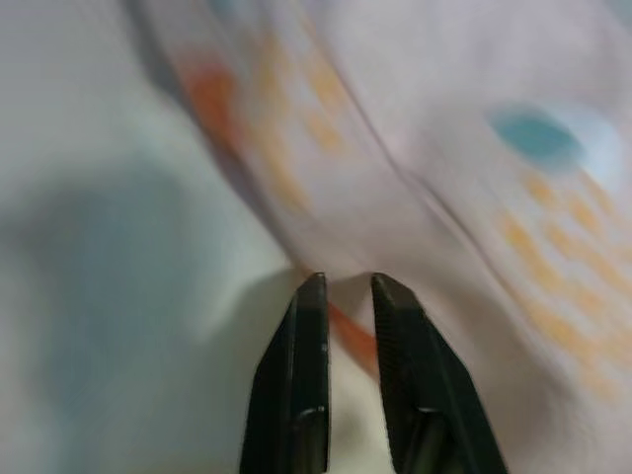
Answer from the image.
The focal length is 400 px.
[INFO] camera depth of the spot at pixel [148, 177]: 13.9 cm
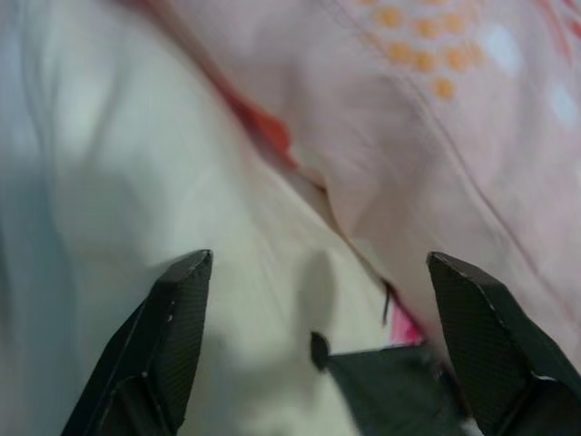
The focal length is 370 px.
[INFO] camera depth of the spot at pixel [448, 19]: 13.2 cm
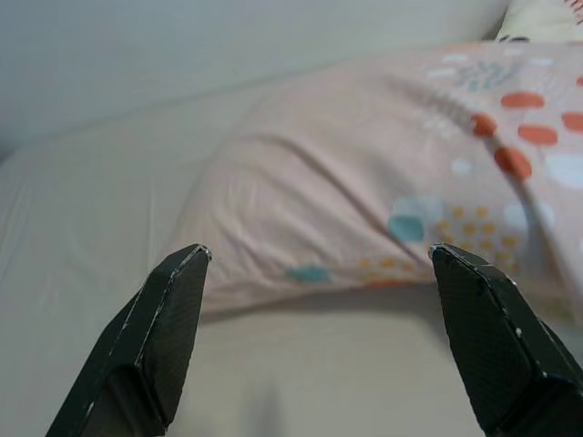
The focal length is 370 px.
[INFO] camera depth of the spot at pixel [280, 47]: 82.7 cm
